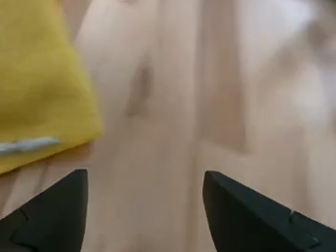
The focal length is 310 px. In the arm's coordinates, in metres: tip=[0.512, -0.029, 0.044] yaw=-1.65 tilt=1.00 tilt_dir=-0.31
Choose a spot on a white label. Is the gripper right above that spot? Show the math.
White label: pixel (15, 146)
Where the gripper would land: (106, 231)
Error right in the picture ≈ -0.050 m
Error up in the picture ≈ 0.031 m
Picture right, in the arm's axes = (cos(yaw), sin(yaw)) = (cos(-1.65), sin(-1.65)) = (-0.079, -0.997)
Picture up, in the arm's axes = (-sin(yaw), cos(yaw)) = (0.997, -0.079)
Move = error right · picture right + error up · picture up = -0.050 · (-0.079, -0.997) + 0.031 · (0.997, -0.079) = (0.035, 0.047) m
New position = tip + move = (0.512, -0.029) + (0.035, 0.047) = (0.547, 0.018) m
Length of the move = √(0.035² + 0.047²) = 0.059 m
Lined up (within 0.02 m)? 0.059 ≥ 0.02, so no
